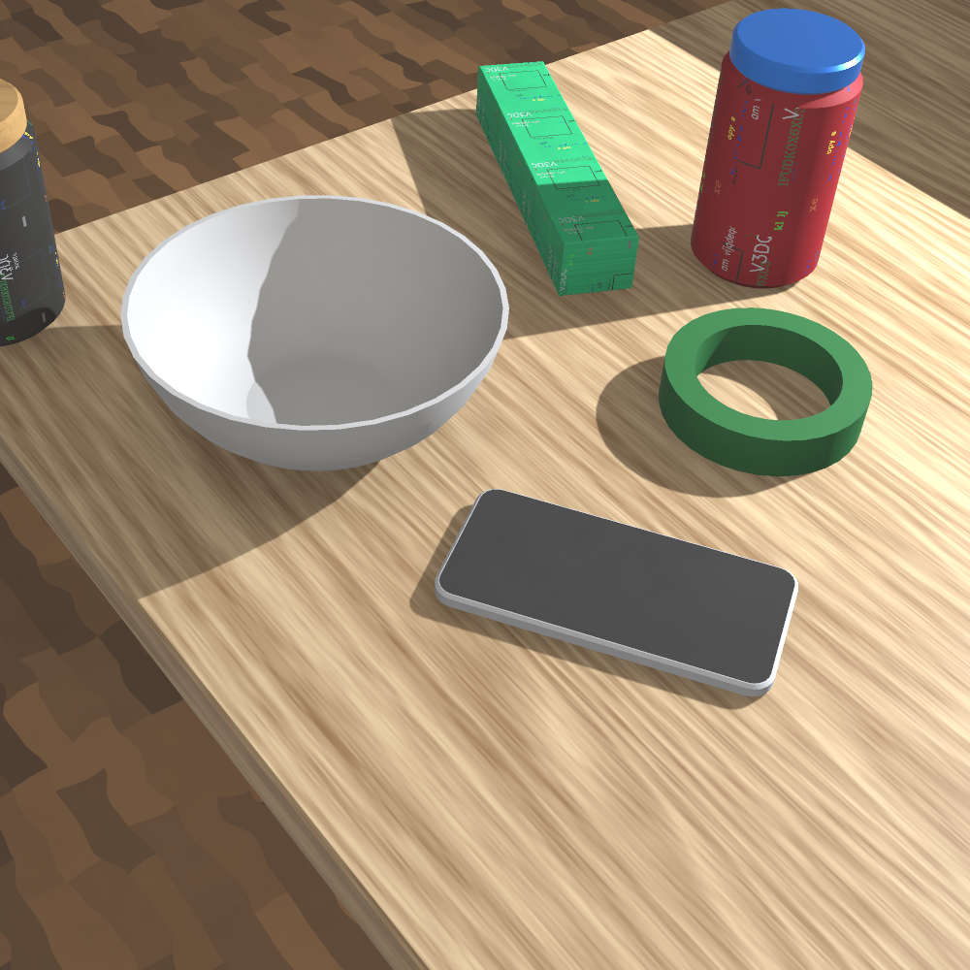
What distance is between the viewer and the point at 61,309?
2.553 ft

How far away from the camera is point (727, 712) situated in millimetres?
615

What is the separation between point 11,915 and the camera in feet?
4.165

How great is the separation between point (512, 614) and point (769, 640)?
0.112 metres

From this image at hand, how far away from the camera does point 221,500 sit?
2.267ft

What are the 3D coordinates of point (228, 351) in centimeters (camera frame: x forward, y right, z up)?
(75.1, -13.2, 6.9)

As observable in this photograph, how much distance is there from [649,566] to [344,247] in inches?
9.66

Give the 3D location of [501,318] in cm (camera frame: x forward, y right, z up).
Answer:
(69.3, 0.8, 7.9)

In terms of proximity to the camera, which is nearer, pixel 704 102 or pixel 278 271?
pixel 278 271

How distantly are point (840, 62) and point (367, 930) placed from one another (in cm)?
48.4

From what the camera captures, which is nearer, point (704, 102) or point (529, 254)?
point (529, 254)

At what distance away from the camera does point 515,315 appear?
0.805m

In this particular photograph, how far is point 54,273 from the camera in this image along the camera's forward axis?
0.762 m

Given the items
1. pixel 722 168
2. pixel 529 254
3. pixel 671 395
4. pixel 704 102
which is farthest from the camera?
pixel 704 102

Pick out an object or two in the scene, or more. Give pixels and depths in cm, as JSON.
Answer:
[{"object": "jar", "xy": [776, 145], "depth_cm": 76.4}, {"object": "bowl", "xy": [315, 328], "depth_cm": 77.3}]

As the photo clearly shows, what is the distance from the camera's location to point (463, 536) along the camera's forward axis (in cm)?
67.0

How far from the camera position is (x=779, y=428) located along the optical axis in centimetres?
71.2

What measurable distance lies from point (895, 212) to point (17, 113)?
1.699 ft
